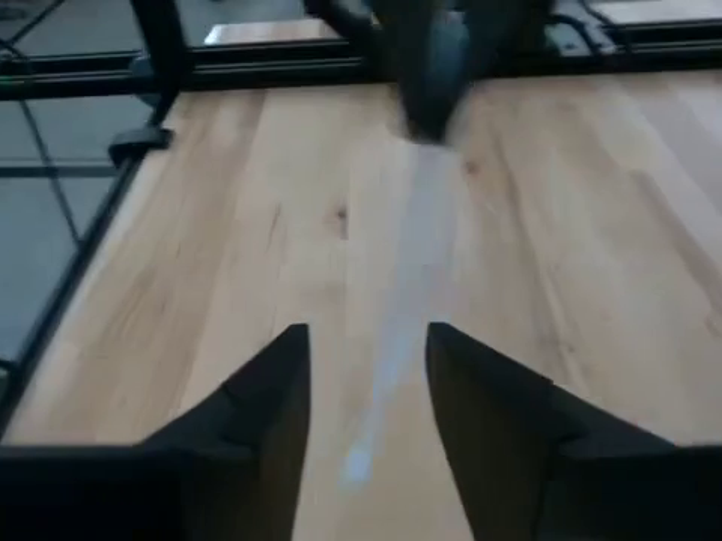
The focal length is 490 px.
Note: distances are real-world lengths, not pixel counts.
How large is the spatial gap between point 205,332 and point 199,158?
194 millimetres

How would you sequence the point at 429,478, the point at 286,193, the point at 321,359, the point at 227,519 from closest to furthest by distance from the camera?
the point at 227,519 < the point at 429,478 < the point at 321,359 < the point at 286,193

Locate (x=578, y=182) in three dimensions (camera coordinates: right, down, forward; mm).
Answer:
(165, -67, 384)

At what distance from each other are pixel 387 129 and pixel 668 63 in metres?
0.290

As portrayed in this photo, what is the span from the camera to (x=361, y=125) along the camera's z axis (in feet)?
1.473

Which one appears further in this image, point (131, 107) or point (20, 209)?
point (20, 209)

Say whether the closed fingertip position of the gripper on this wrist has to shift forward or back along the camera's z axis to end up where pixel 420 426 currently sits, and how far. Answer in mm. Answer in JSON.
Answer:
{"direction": "forward", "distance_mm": 142}

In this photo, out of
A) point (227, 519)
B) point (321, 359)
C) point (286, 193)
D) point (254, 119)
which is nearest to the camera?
point (227, 519)

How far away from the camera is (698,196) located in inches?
14.59

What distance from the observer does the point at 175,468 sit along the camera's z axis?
0.033 metres

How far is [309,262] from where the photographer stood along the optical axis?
33.3 cm

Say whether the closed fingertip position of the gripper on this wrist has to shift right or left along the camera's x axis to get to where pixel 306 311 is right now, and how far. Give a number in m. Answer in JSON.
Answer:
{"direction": "left", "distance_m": 0.037}

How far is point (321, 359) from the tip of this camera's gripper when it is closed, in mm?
175

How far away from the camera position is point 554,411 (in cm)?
6.8

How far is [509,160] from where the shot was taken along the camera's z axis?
1.334ft

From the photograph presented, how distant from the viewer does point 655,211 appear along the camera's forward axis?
0.361 meters

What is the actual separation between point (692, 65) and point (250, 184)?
0.441 m

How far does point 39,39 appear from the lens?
252.2 centimetres

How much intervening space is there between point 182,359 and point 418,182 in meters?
0.223

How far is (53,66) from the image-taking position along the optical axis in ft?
1.696

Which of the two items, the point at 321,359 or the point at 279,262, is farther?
the point at 279,262

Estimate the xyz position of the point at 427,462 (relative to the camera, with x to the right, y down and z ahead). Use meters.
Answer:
(0.032, 0.093, 0.239)

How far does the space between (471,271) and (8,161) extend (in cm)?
205.7

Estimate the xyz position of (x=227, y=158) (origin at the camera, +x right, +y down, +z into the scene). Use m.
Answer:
(-0.118, -0.099, 0.420)

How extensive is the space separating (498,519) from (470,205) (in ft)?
1.031

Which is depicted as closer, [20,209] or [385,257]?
[385,257]

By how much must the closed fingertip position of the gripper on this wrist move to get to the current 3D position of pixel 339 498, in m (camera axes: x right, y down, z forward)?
(-0.012, 0.089, 0.117)
